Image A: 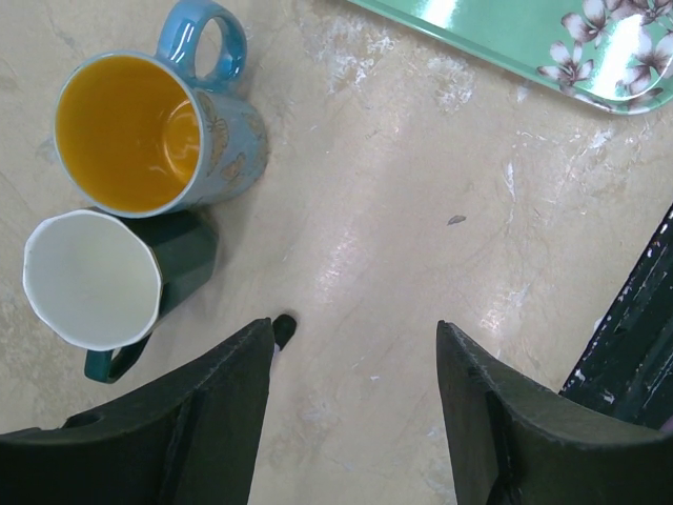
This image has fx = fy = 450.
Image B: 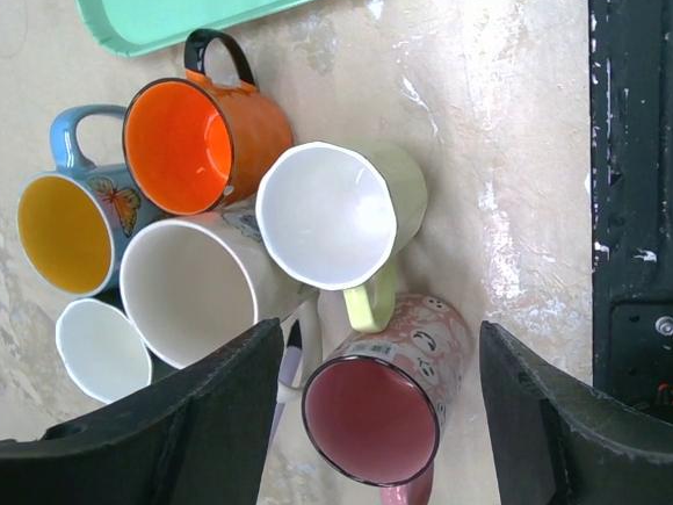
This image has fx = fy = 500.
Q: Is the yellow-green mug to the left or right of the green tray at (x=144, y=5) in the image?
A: right
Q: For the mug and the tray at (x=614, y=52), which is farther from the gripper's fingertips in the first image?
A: the tray
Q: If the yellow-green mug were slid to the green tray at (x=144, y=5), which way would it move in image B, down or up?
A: up
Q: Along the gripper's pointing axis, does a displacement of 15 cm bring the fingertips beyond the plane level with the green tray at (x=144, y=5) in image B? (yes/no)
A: no
